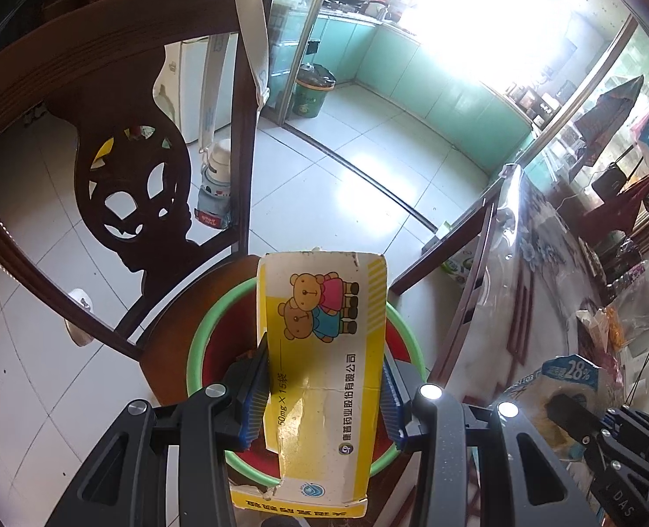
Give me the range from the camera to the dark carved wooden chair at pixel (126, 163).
About 9.0 in from the camera.
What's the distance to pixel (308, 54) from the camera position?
Around 57.8 in.
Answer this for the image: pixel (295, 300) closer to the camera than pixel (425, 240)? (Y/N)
Y
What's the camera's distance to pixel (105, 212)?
Around 9.3 in.
